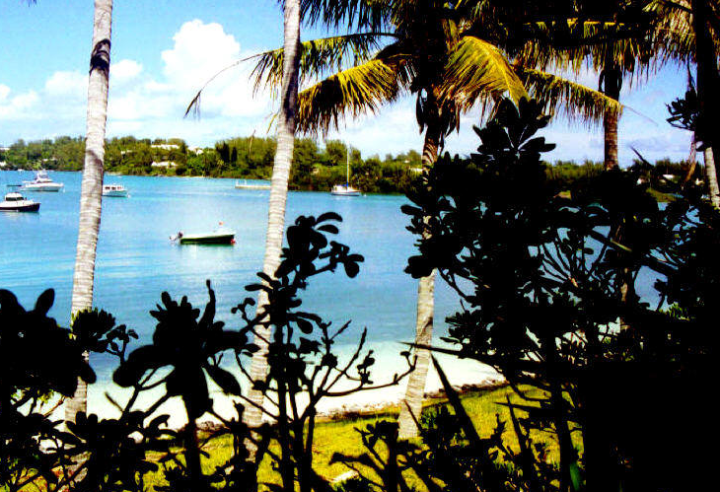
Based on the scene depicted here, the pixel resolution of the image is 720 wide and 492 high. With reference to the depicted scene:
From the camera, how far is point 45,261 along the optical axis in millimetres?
29103

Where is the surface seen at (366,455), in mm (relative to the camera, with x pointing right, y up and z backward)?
(12, -397, -1019)

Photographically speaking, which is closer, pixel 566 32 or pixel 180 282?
pixel 566 32

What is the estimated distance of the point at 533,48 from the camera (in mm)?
8323

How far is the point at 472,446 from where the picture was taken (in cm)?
122

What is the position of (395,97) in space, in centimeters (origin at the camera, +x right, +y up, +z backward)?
(50, 213, -776)

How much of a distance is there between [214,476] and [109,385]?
13.1 meters

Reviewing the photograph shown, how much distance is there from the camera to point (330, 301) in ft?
76.4

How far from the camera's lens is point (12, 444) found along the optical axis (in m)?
1.10

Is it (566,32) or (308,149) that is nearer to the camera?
(566,32)

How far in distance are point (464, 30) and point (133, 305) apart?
17.4 meters

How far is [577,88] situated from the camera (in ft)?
25.9

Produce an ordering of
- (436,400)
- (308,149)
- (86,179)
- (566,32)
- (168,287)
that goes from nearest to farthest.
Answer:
(566,32)
(86,179)
(436,400)
(168,287)
(308,149)

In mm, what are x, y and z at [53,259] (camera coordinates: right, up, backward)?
(-17213, -775, -29900)

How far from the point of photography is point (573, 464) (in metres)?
0.91

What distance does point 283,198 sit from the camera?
6300mm

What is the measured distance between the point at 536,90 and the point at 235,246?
32.1m

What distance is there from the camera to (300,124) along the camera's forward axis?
7.65m

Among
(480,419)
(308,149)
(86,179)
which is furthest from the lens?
(308,149)

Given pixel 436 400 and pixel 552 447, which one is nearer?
pixel 552 447

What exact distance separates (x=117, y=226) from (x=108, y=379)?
37.7m

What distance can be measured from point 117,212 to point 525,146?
6475 cm

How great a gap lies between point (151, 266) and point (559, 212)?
3014 centimetres
